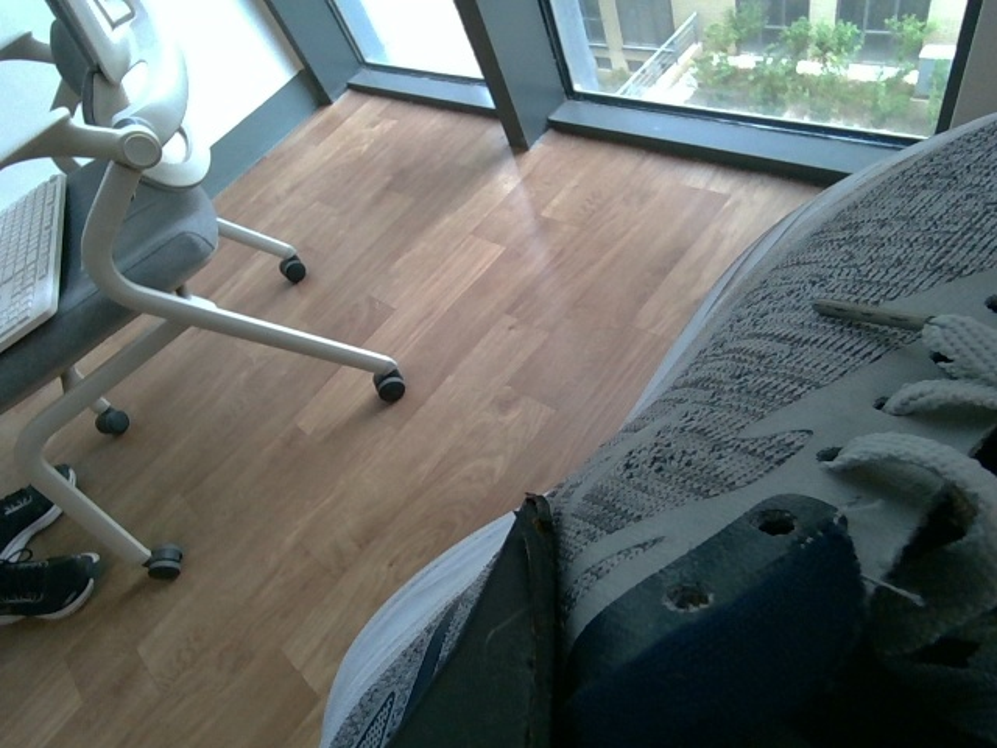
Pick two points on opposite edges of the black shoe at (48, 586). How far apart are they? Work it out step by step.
True size ≈ 9.2 cm
Opposite edges: (46, 560), (52, 619)
Size in the image = √((52 - 46)² + (619 - 560)²) = 59 px
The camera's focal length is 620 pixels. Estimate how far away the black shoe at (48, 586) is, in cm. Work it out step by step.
Distance = focal length · true size / size in the image = 620 · 9.2 / 59 = 96.7 cm
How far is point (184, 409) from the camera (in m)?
1.16
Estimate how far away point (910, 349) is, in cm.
9.5
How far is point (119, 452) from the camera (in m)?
1.15
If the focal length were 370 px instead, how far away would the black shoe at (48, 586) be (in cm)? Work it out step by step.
Distance = focal length · true size / size in the image = 370 · 9.2 / 59 = 57.7 cm
